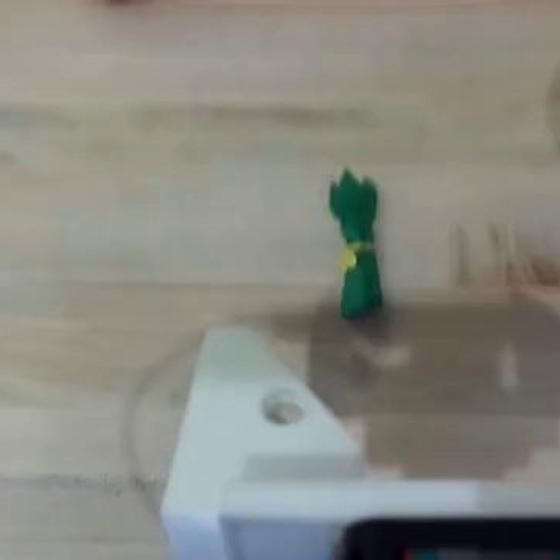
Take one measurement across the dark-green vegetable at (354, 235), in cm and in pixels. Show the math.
Actual size ~ 11.1 cm
Endpoints: (351, 171), (360, 317)
Apparent size = sqrt((360 - 351)**2 + (317 - 171)**2) = 146 px
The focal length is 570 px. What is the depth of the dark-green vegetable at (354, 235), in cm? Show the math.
Distance = focal length * actual size / apparent size = 570 * 11.1 / 146 = 43.3 cm
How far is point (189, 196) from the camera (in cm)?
43.1
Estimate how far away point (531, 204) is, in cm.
42.1
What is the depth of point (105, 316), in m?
0.411
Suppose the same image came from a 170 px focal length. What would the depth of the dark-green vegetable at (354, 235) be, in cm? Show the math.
Distance = focal length * actual size / apparent size = 170 * 11.1 / 146 = 12.9 cm
